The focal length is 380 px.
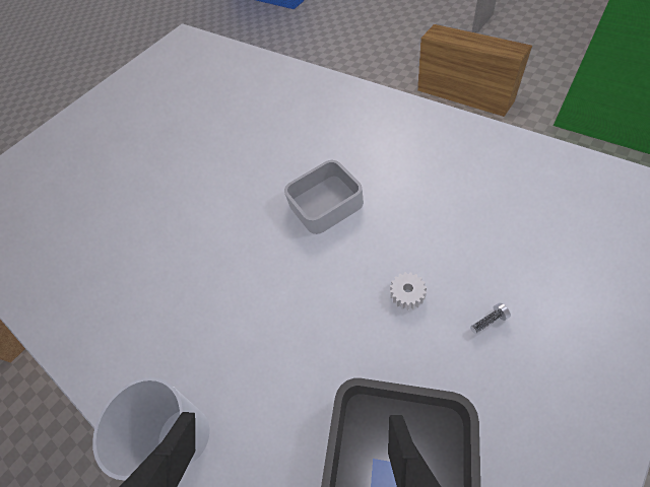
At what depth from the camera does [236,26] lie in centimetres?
236.1

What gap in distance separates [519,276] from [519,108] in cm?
146.6

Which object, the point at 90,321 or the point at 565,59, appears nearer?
the point at 90,321

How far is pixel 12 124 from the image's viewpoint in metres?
2.149

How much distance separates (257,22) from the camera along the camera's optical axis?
2.349 meters

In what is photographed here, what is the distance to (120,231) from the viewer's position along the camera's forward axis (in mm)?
587

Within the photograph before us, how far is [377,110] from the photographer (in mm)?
649

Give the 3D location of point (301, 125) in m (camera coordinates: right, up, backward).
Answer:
(-0.041, 0.203, -0.657)

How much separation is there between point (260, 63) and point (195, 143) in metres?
0.237

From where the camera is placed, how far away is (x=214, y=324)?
481 millimetres

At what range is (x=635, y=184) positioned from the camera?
1.638 ft

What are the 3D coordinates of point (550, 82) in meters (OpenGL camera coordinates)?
(1.001, 0.713, -1.693)

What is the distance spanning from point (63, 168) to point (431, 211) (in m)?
0.644

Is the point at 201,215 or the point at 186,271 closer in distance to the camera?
the point at 186,271

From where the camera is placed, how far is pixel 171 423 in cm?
42.0

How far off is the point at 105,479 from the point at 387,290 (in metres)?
1.131

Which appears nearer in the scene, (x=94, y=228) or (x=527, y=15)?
(x=94, y=228)
